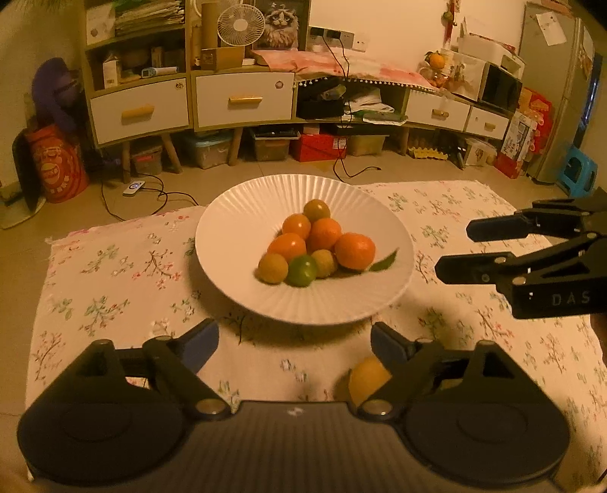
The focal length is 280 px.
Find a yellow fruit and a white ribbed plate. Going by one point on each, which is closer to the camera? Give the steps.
Yellow fruit: at (369, 379), depth ≈ 17.1 cm
White ribbed plate: at (235, 228), depth ≈ 28.6 cm
Comparison: 17.1 < 28.6
Closer: yellow fruit
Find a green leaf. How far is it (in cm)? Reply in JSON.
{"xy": [384, 262], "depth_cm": 25.8}
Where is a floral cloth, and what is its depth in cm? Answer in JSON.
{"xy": [114, 273], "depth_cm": 25.5}
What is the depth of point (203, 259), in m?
0.228
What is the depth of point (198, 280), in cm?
26.1
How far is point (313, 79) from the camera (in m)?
0.912
